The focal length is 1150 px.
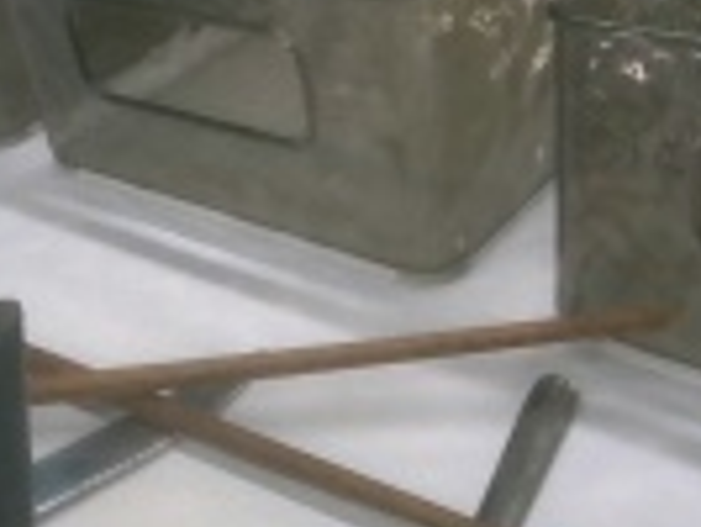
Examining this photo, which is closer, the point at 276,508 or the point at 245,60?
the point at 276,508

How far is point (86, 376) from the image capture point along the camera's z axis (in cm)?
25.8

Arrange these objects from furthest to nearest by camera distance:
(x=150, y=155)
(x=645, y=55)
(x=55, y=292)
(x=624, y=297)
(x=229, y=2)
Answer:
1. (x=150, y=155)
2. (x=55, y=292)
3. (x=229, y=2)
4. (x=624, y=297)
5. (x=645, y=55)

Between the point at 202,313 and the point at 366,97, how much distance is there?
69mm

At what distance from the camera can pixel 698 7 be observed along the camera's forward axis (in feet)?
0.937

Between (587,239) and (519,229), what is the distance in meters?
0.055

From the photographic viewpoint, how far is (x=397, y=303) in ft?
0.927

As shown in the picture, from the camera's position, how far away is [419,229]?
27.8cm

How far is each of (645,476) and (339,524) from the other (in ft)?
0.200

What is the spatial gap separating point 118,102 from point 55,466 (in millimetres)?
120

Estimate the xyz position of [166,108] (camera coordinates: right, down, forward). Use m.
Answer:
(-0.051, -0.043, 0.316)

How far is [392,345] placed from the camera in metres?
0.253

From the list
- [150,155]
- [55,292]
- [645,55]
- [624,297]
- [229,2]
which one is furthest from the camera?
[150,155]

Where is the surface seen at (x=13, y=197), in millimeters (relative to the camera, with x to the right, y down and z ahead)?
(-104, -20, 346)

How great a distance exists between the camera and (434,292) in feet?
0.930

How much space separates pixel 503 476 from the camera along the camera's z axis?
0.229 metres

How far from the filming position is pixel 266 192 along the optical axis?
303mm

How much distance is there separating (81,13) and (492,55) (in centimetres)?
11.6

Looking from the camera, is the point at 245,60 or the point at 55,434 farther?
the point at 245,60

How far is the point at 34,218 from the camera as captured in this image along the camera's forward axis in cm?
33.5

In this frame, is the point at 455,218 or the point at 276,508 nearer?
the point at 276,508

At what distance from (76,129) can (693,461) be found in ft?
0.666

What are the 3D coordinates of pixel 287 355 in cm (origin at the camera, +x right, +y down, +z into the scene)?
(-1.4, 2.1, 25.4)
